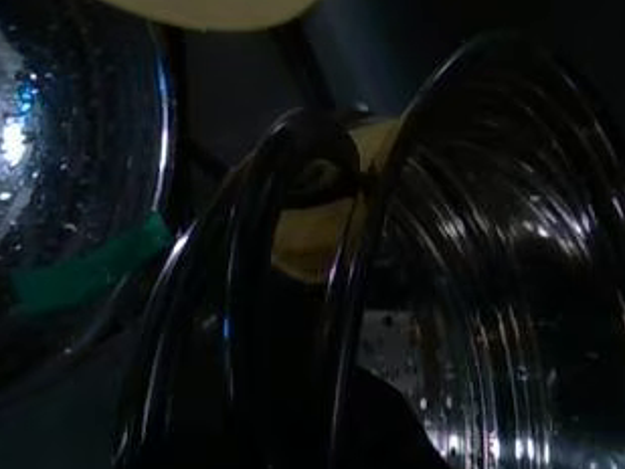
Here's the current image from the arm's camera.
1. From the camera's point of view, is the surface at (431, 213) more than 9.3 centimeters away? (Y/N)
Y
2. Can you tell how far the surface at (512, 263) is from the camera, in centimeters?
19.9 centimeters
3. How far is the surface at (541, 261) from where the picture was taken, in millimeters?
200 millimeters
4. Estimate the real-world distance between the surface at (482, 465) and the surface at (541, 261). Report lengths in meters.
0.051 meters
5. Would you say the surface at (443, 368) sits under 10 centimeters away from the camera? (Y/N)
N
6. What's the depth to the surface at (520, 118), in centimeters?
17.3 centimeters
